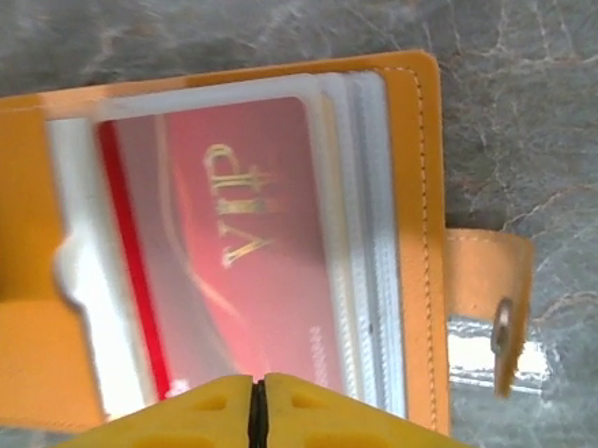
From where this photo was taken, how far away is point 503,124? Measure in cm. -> 12.1 cm.
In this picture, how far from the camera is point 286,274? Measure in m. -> 0.130 m.
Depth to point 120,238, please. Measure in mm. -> 138 mm.
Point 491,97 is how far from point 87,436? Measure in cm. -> 10.3 cm.
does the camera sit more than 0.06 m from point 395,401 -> Yes.
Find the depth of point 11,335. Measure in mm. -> 160 mm.
